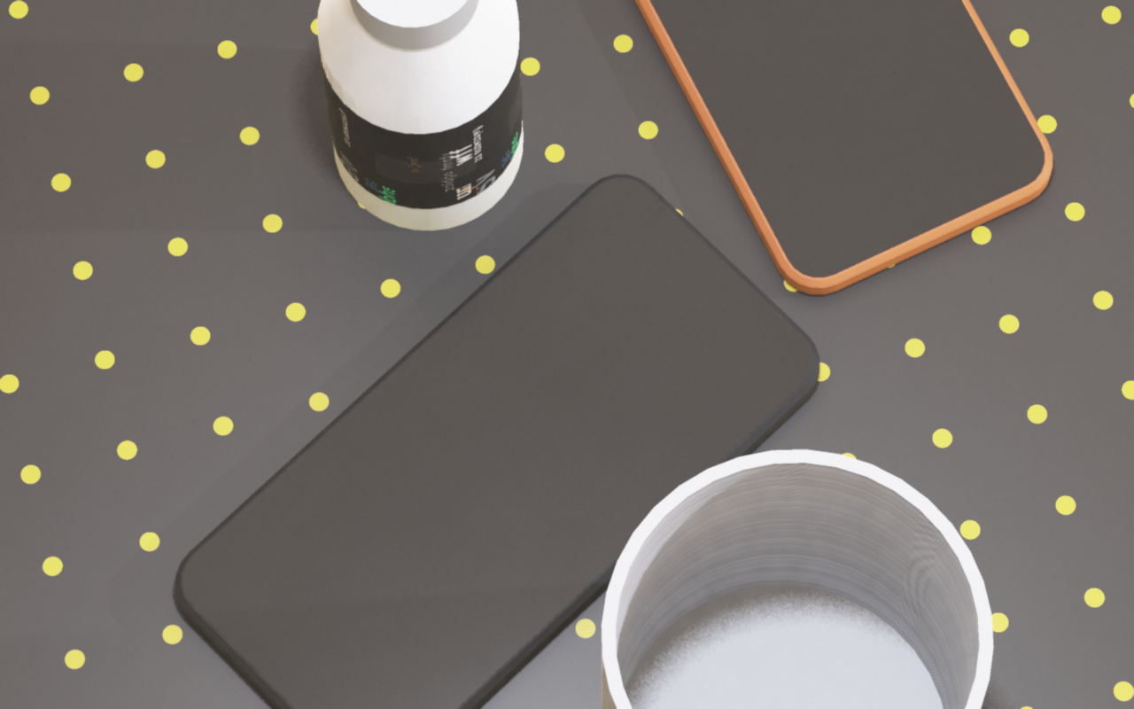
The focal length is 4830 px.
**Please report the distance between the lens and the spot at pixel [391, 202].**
Around 116.8 centimetres.

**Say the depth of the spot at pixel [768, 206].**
Around 117.5 centimetres.

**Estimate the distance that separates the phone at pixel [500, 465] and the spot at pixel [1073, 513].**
Around 13.8 centimetres.

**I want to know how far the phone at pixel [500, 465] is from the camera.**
Around 115.4 centimetres.

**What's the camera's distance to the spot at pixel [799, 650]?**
Around 114.3 centimetres.

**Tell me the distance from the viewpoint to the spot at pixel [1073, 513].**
Around 115.8 centimetres.

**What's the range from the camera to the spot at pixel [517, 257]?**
Around 117.1 centimetres.

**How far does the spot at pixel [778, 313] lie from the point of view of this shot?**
Around 116.6 centimetres.

